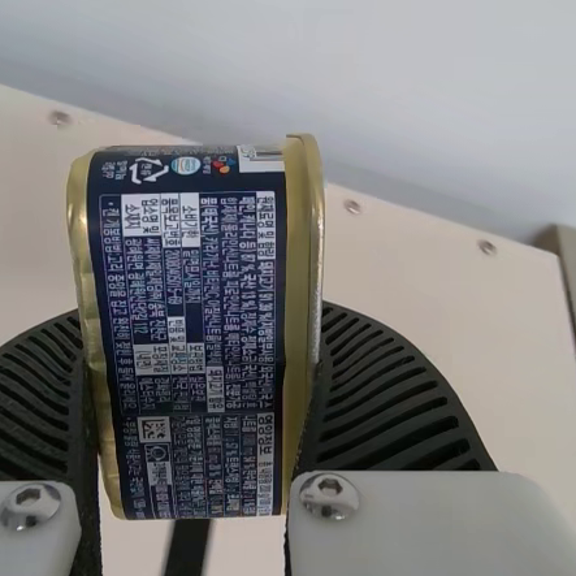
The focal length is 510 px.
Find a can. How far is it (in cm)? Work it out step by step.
Pixel: (196, 239)
Opposite edges: (84, 338), (318, 322)
Span in pixels = √((318 − 84)² + (338 − 322)²) = 235 px
Physical span ≈ 4.4 cm
Depth = focal length × physical span / span in pixels = 510 × 4.4 / 235 = 9.5 cm
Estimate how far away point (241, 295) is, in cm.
9.4
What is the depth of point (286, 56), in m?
0.413
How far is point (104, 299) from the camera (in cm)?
9.3
